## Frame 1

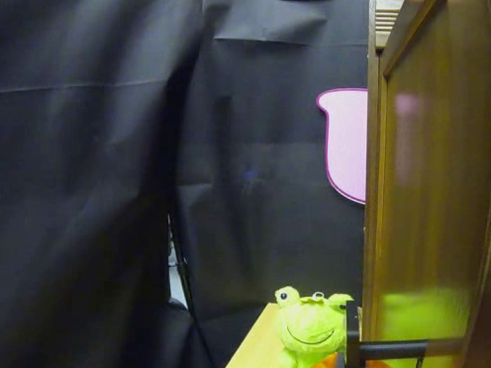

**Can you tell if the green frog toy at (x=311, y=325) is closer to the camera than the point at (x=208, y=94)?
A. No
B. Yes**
B

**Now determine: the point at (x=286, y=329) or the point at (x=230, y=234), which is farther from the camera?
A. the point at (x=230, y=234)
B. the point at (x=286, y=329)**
A

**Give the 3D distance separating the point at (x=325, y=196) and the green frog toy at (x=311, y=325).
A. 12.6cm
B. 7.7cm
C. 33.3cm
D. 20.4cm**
C

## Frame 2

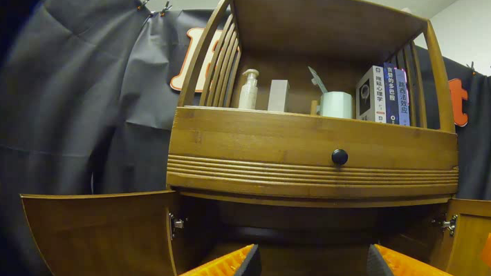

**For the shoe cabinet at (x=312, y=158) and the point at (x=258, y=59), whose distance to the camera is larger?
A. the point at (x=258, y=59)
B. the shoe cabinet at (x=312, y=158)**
A

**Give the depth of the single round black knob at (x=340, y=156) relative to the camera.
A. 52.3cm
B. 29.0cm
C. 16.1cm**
B

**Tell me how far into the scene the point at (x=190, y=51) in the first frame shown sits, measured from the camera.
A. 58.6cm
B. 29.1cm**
A

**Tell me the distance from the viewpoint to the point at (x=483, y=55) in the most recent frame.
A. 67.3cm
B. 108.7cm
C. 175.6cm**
A

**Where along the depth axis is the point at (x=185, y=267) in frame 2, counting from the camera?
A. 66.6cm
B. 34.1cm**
B

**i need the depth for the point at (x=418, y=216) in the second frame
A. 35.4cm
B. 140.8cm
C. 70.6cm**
A

